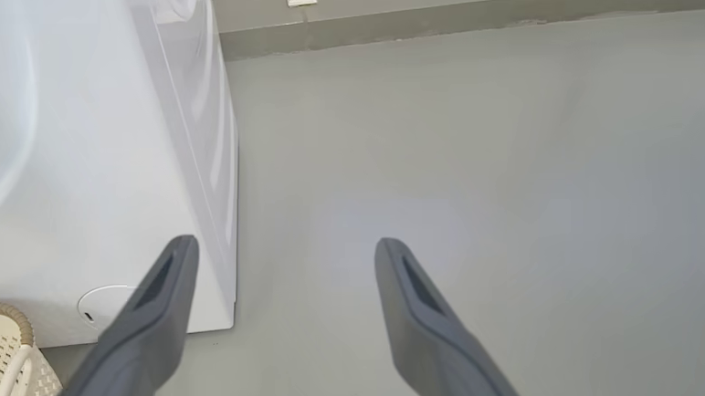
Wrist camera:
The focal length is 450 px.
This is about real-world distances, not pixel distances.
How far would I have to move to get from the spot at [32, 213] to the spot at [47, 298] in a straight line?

12.0 cm.

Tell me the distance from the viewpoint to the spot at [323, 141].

74.3 cm.

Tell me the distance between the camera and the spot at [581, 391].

46.5 cm.

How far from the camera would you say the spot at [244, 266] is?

56.2 cm.

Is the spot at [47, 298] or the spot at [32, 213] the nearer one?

The spot at [32, 213].

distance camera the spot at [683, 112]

78.4 cm.

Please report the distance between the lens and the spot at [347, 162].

71.0 cm.

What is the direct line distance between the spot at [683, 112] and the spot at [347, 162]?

53.8 cm.

